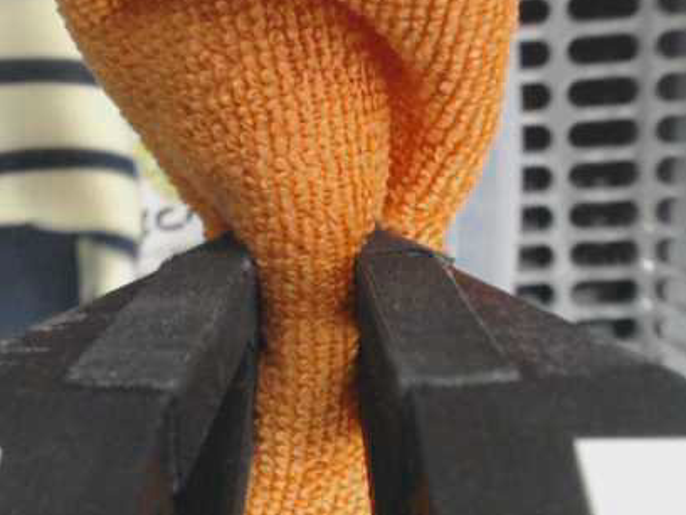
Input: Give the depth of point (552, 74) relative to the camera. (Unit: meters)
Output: 0.343
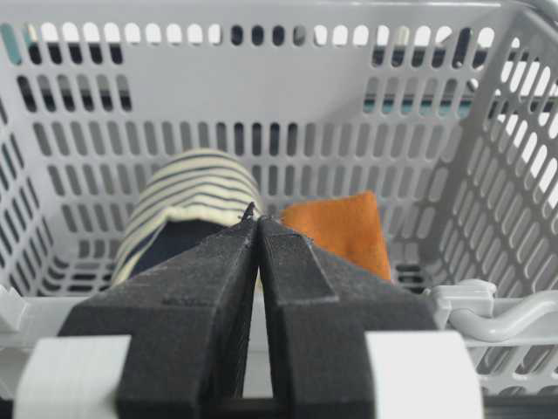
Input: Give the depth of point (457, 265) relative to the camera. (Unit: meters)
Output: 0.510
